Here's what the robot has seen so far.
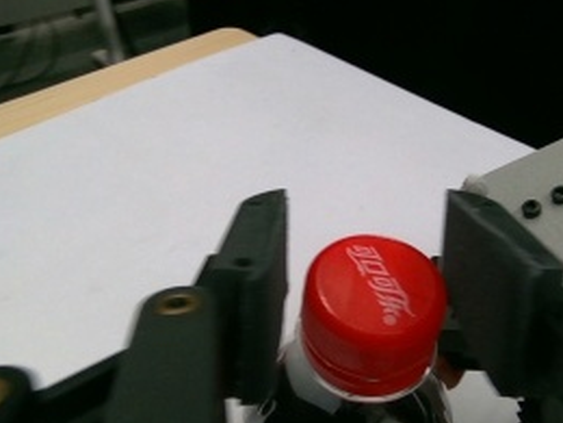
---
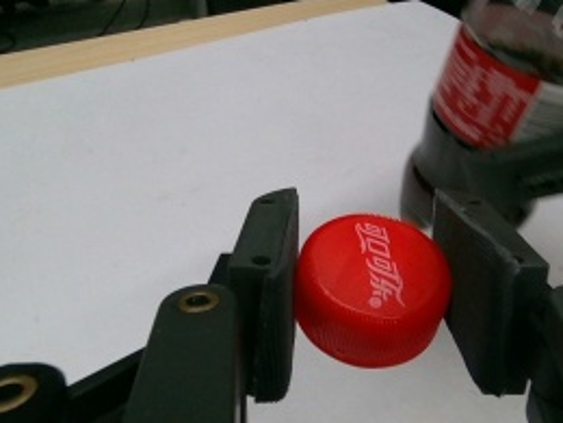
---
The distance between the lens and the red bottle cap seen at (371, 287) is 89 mm.
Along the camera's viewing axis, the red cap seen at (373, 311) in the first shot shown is 88 mm out.
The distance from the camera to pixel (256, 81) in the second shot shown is 433 mm.
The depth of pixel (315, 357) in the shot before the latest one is 93 mm.
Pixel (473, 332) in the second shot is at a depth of 85 mm.
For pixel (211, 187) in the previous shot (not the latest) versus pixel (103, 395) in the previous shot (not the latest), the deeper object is pixel (211, 187) in the previous shot (not the latest).
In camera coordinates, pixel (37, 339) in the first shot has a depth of 318 mm.
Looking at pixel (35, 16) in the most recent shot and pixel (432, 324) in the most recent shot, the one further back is pixel (35, 16) in the most recent shot.
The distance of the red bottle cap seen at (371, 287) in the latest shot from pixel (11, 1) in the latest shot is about 2060 mm.
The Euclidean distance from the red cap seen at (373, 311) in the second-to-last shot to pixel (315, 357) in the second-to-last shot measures 16 mm.
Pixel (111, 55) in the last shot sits 474 mm from the camera.
